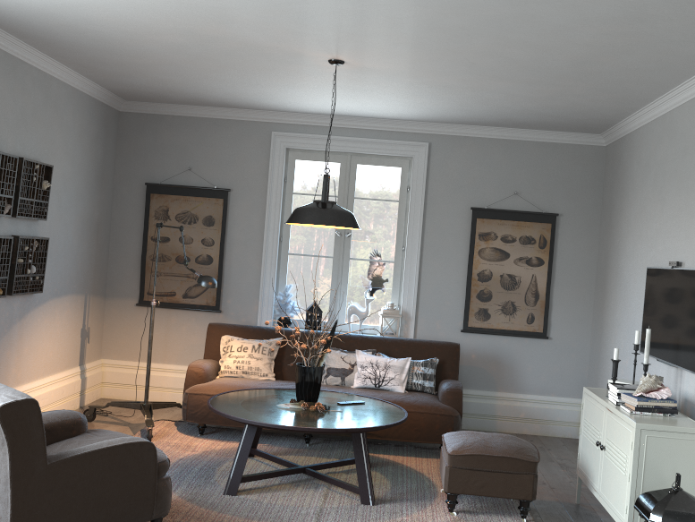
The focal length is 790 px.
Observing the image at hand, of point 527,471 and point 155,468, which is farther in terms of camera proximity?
point 527,471

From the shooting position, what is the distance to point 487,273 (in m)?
7.14

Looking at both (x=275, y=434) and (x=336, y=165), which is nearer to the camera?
(x=275, y=434)

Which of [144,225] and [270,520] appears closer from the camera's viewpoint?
[270,520]

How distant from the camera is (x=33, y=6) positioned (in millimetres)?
4493

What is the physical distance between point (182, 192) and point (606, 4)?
4.60m

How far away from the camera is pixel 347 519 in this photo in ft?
14.6

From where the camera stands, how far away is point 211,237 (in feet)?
24.0

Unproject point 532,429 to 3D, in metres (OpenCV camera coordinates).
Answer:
(1.67, 1.52, 7.11)

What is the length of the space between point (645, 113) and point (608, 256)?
4.55ft

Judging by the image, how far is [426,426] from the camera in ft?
19.3

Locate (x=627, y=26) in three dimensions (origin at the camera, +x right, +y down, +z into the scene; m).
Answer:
(1.40, -1.17, 3.93)

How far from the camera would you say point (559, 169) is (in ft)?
23.4

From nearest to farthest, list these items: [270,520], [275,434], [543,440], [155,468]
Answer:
[155,468]
[270,520]
[275,434]
[543,440]

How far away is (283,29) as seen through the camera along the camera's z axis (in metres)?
4.53

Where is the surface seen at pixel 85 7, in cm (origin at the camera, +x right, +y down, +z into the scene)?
(-144, -139, 442)

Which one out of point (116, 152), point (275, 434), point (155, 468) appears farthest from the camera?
point (116, 152)

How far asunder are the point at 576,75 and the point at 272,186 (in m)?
3.17

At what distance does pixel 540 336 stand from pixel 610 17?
150 inches

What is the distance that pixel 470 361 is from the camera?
719cm

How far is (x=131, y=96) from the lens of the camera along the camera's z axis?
7.07 m

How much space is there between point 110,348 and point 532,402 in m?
3.91

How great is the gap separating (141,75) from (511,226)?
340 centimetres
